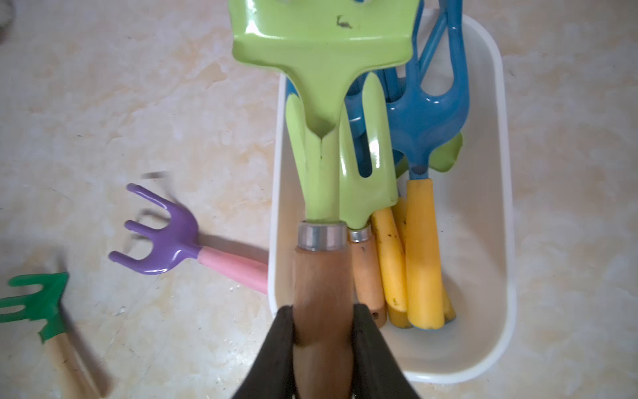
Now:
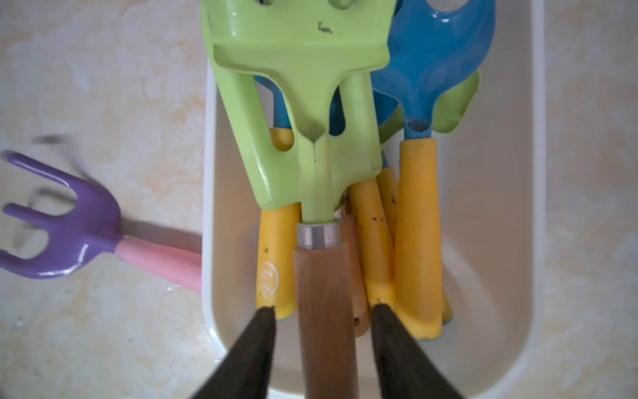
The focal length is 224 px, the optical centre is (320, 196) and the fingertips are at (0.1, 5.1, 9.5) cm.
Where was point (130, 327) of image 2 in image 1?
[200, 318]
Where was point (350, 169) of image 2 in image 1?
[374, 198]
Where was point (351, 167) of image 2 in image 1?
[373, 198]
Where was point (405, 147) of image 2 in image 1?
[409, 184]
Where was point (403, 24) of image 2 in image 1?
[407, 103]
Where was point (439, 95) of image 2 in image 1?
[433, 149]
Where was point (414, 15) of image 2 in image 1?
[414, 98]
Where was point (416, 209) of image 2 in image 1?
[419, 230]
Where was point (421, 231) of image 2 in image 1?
[423, 246]
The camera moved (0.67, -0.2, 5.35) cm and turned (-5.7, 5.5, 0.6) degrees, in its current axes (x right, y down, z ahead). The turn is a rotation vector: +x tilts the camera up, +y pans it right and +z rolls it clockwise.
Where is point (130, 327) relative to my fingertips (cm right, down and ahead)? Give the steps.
In image 1: (200, 318)
Lens distortion: small
With the camera's turn undone = (200, 318) rotated by (5.7, -5.5, -0.6) degrees = (179, 298)
Disparity in x = 179 - 130 = 49 px
Pixels from centre = 179 - 320 = -141 px
Depth = (focal length * move right - pixels from centre * move ahead) / disparity = (224 * 0.67 - (-141) * 5.35) / 49 = (150.08 - (-754.35)) / 49 = 904.43 / 49 = 18.5 cm
Right of the camera ≈ -15.8 cm
Down from the camera ≈ 10.2 cm
Offset = (right, down, depth) - fingertips = (-15.8, 10.2, 18.5) - (0.1, 5.1, 9.5) = (-15.9, 5.1, 9.0) cm
Between the fingers? no
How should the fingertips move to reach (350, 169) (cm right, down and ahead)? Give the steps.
In image 1: (374, 198)
Lens distortion: small
With the camera's turn undone = (374, 198) rotated by (5.7, -5.5, -0.6) degrees = (352, 175)
Disparity in y = 175 - 169 = 6 px, too small to triangulate
Depth ≈ 11.5 cm
Right of the camera = (x - centre x) * depth / focal length = (350 - 320) * 11.5 / 224 = 1.5 cm
Down from the camera = (y - centre y) * depth / focal length = (169 - 196) * 11.5 / 224 = -1.4 cm
Offset = (right, down, depth) - fingertips = (1.5, -1.4, 11.5) - (0.1, 5.1, 9.5) = (1.4, -6.5, 2.0) cm
Between the fingers? no
